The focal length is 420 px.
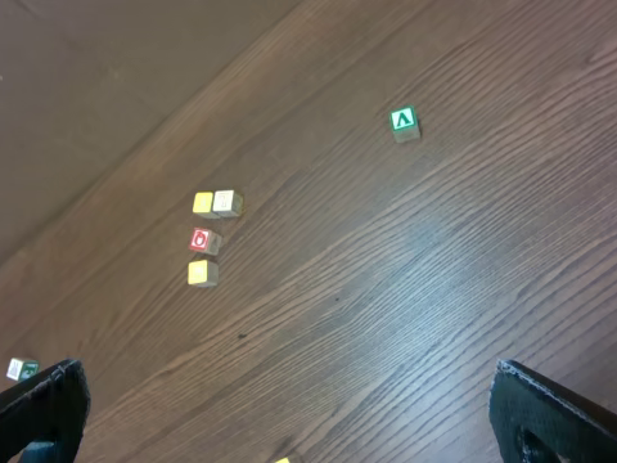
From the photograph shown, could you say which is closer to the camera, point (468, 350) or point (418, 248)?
point (468, 350)

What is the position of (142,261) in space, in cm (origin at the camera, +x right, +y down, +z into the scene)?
(-26.2, 4.7, 64.3)

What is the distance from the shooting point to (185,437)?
532 millimetres

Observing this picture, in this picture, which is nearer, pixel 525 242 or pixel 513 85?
pixel 525 242

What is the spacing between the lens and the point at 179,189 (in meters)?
0.655

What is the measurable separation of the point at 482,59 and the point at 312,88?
22.6 cm

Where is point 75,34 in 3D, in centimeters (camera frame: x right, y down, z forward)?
(-31.1, -26.3, 53.5)

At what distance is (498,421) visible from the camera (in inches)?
3.74

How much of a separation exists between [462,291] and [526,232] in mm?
91

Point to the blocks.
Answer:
[280, 459]

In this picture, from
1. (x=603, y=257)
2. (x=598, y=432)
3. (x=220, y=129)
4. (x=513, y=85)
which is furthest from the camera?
(x=220, y=129)

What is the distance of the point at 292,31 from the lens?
0.656m

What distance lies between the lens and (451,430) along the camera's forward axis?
427mm

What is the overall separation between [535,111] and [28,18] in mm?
619

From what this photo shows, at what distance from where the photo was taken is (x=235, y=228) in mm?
593

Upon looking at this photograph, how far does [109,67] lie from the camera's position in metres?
0.593

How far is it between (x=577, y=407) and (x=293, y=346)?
18.06 inches

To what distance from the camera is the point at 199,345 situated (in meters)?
0.562
